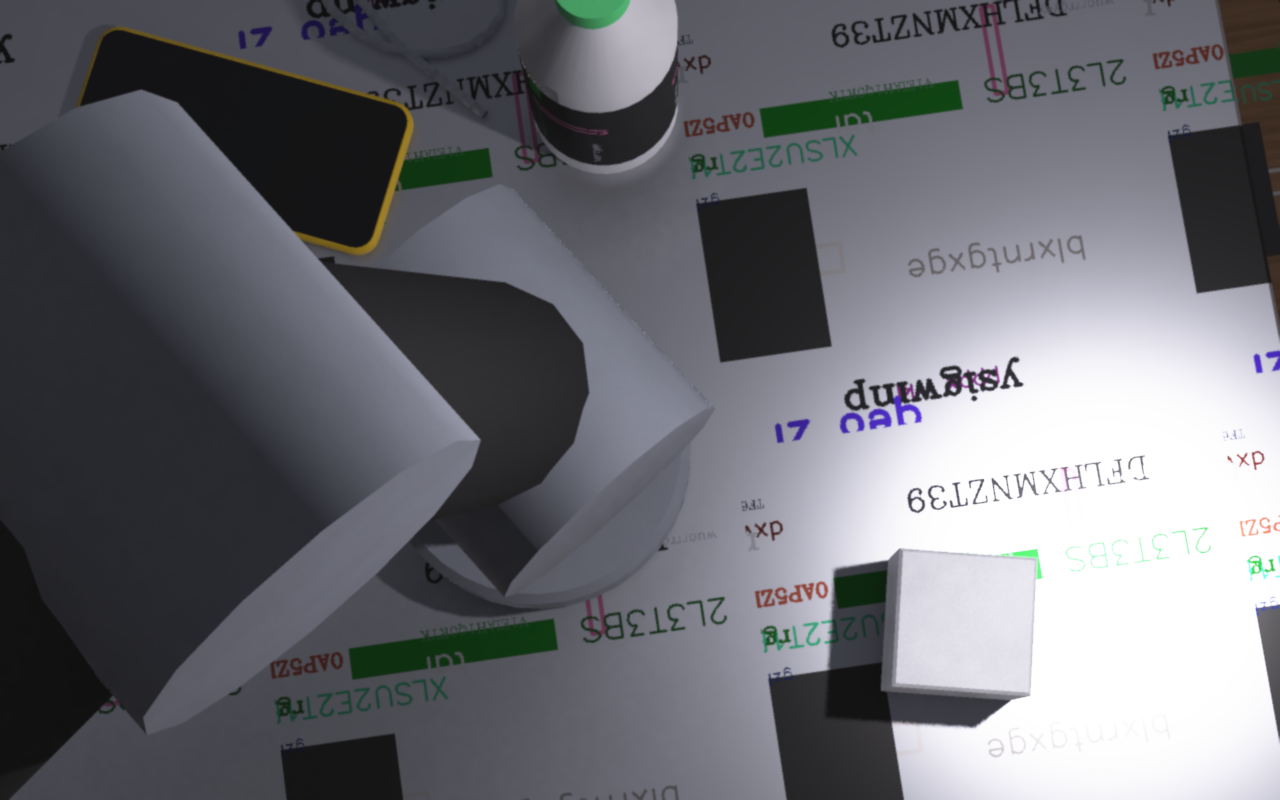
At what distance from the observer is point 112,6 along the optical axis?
3.534 feet

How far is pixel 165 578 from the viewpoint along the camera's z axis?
1.651 feet

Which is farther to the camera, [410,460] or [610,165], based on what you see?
[610,165]

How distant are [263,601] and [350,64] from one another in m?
0.590

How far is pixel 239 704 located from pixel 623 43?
33.1cm

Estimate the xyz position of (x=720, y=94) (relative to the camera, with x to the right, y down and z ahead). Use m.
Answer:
(0.036, -0.136, 1.066)

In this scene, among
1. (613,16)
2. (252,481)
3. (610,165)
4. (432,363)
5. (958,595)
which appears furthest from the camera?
(610,165)

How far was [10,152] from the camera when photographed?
20.30 inches

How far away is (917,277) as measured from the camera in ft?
3.452

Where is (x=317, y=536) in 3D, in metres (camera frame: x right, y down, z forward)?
(-0.067, 0.029, 0.501)

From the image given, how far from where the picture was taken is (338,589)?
1.885 feet

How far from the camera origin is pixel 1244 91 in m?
1.982

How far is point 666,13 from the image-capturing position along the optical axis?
944 millimetres

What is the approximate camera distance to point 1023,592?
0.974 metres

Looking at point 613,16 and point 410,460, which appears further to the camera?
point 613,16

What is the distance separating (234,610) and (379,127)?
0.583 m

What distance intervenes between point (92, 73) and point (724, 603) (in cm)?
36.5

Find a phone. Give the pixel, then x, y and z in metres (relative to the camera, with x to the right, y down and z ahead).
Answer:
(273, 131), at (-0.162, -0.119, 1.059)
